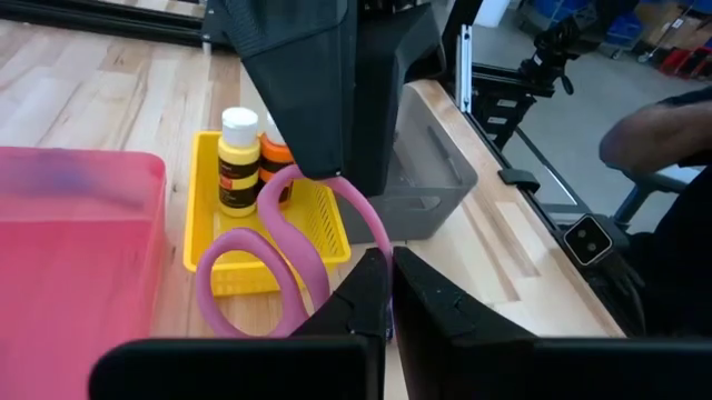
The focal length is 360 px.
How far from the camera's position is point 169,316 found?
0.261 metres

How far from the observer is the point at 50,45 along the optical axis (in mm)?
470

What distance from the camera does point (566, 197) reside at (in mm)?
1987

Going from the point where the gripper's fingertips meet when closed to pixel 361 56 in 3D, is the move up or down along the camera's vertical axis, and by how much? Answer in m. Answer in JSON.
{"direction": "up", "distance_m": 0.074}

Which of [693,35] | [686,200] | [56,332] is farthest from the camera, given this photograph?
[693,35]

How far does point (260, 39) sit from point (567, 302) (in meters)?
0.390

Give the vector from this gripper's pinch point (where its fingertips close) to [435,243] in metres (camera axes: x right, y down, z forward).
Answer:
(0.071, 0.024, 0.270)

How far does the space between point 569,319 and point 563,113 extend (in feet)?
9.680

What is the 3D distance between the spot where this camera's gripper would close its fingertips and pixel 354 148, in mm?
44

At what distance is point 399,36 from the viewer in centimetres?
13.3

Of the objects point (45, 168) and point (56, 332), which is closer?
point (56, 332)

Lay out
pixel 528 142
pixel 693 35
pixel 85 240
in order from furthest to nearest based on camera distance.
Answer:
1. pixel 693 35
2. pixel 528 142
3. pixel 85 240

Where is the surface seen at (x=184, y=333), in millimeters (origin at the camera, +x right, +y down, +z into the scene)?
(-124, 93, 254)

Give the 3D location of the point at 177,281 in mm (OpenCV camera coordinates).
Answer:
(-142, 62, 281)

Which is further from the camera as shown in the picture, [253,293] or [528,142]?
[528,142]

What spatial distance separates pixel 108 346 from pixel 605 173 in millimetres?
2703

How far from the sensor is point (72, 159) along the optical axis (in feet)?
0.860

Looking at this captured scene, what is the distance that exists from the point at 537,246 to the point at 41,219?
48.3 cm

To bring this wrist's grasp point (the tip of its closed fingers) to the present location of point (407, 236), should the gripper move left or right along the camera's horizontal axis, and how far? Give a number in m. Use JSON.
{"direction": "right", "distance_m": 0.040}

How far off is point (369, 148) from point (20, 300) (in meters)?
0.276

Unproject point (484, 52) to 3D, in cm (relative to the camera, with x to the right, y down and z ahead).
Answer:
(108.8, -130.0, 308.6)

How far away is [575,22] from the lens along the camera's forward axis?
64.5 cm

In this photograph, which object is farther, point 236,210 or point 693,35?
point 693,35

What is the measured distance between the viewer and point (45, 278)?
25.8 centimetres

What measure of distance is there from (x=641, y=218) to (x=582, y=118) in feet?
7.556

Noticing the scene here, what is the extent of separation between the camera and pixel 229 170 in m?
0.297

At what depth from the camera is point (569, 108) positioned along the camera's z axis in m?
2.922
